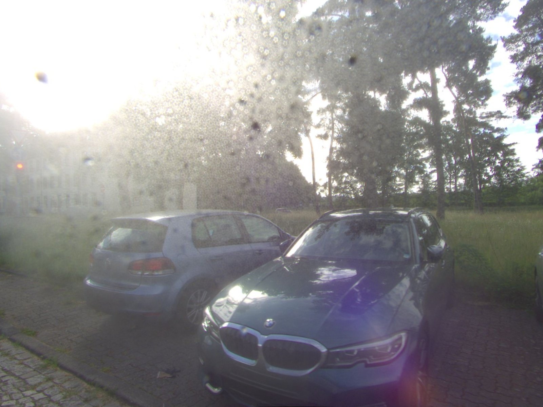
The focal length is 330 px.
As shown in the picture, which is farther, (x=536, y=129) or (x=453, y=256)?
(x=536, y=129)

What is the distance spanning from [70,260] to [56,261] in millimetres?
486

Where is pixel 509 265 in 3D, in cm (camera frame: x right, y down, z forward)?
(380, 95, 506)

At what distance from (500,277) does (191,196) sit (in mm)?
63788

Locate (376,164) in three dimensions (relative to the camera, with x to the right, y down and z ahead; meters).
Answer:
(2.81, -1.01, 8.72)

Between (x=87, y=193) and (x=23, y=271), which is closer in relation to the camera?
(x=23, y=271)

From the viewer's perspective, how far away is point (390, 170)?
34.3 ft

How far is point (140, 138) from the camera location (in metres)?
28.4

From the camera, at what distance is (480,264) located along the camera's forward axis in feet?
16.8

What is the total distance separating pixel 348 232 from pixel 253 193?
19020mm

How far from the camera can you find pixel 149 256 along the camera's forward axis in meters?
3.88

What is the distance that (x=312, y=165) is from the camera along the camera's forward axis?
126 ft

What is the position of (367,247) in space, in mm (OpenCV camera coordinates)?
(1474, 642, 4978)

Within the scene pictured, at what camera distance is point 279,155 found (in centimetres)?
2207

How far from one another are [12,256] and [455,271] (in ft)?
33.2

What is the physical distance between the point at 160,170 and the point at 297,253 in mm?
27137

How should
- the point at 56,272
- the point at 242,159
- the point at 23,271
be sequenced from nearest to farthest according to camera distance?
the point at 56,272 → the point at 23,271 → the point at 242,159

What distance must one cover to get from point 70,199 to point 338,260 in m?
68.4

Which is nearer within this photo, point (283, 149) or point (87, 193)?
point (283, 149)

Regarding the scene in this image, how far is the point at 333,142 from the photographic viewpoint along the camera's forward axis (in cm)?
5071

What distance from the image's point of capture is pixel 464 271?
5380 mm

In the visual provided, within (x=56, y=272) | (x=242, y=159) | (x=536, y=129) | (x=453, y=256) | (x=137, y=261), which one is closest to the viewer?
(x=137, y=261)

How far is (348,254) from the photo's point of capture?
4533 millimetres
